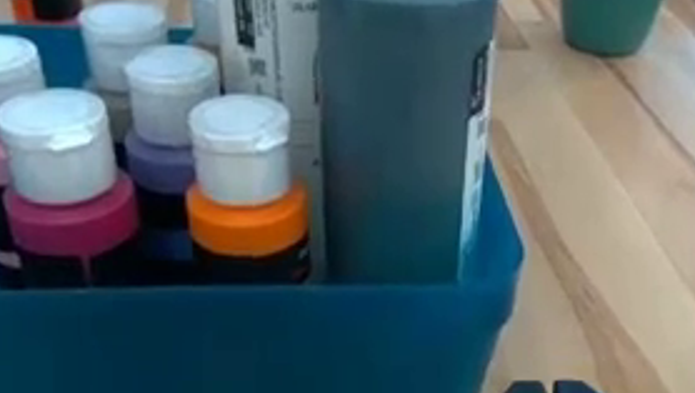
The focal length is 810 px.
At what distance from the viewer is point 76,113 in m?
0.232

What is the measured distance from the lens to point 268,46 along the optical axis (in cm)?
26.6

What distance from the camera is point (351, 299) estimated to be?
8.66 inches

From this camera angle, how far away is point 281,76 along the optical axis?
26.8cm

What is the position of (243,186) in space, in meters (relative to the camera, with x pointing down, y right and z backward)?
(-0.002, -0.027, -0.228)

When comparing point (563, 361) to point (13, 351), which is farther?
point (563, 361)

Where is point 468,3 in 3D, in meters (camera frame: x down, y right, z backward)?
(-0.049, 0.032, -0.212)

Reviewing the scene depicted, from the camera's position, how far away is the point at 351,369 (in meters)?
0.238

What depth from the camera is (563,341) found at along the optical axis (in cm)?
29.9

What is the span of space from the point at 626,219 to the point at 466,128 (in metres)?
0.173

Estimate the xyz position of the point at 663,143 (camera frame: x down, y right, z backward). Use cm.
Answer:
(-3.0, 17.6, -43.7)

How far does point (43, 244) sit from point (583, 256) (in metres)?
0.214

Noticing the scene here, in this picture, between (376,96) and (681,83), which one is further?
(681,83)

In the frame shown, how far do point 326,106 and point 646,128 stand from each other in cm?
27.4

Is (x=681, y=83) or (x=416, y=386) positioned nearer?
(x=416, y=386)

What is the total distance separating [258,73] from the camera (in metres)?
0.272

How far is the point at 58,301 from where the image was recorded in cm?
21.8

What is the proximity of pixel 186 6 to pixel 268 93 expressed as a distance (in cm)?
35.4

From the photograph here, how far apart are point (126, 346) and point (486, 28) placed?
0.423 ft

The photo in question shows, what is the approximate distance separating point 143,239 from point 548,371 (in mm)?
144

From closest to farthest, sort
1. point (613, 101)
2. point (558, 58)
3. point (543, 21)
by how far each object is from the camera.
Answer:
point (613, 101), point (558, 58), point (543, 21)

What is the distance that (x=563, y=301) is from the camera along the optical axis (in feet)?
1.049

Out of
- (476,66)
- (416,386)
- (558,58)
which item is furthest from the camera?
(558,58)
